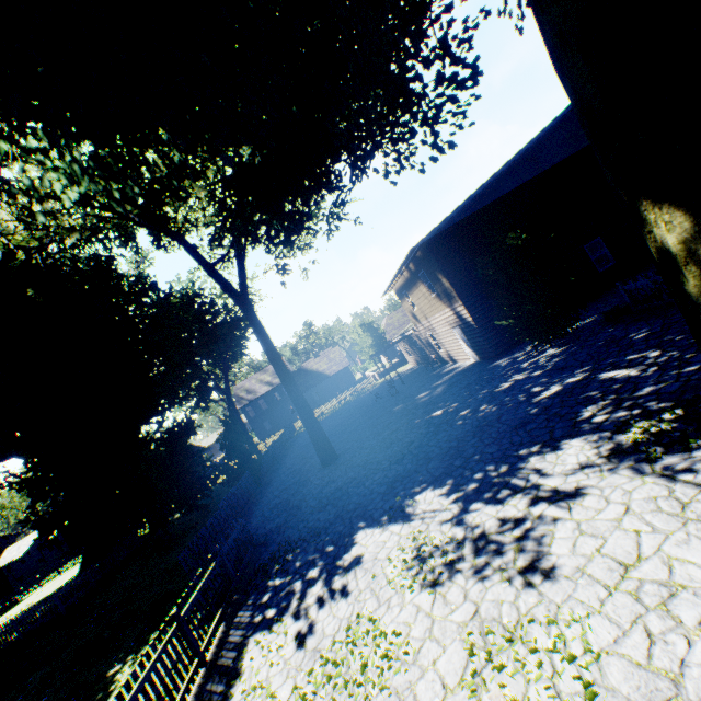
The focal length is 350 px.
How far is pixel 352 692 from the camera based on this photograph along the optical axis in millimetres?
4582

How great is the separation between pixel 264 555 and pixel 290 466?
38.8ft

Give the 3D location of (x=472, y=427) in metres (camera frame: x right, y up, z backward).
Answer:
(3.79, -2.40, -10.88)

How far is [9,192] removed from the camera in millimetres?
6719

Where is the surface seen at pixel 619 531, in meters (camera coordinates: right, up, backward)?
(3.50, -2.36, -4.57)

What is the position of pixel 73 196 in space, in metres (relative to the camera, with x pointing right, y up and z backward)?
(-6.66, 3.71, -8.45)

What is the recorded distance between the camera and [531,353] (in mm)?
15016

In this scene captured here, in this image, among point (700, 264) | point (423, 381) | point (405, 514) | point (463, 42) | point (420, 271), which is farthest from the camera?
point (423, 381)

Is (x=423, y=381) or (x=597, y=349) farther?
(x=423, y=381)

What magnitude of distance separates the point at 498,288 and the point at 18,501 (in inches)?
4299

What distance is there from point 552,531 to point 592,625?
1579 millimetres

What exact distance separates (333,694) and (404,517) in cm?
375

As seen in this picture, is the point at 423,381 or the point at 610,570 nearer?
the point at 610,570

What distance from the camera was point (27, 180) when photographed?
7.00m

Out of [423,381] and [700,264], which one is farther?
[423,381]

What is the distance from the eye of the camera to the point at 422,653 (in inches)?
179

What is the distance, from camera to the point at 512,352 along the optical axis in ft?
56.5

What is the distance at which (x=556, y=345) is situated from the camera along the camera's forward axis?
45.8ft

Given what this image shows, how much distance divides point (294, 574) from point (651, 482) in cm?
757

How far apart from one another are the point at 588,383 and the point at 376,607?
7469mm

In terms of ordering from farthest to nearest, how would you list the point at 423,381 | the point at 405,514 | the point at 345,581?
1. the point at 423,381
2. the point at 405,514
3. the point at 345,581

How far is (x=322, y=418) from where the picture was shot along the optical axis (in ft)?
125

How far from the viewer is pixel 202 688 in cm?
641
